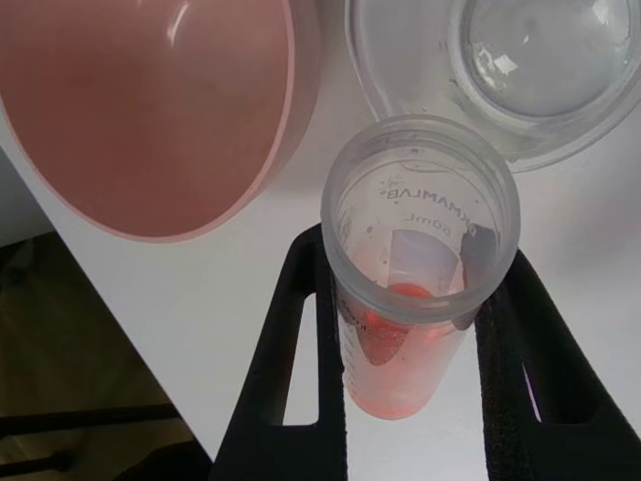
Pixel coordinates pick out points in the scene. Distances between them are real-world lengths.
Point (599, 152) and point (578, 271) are 52 millimetres apart.
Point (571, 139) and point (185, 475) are 987 millimetres apart.
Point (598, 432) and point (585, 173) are 191 millimetres apart.
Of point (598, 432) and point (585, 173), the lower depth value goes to point (598, 432).
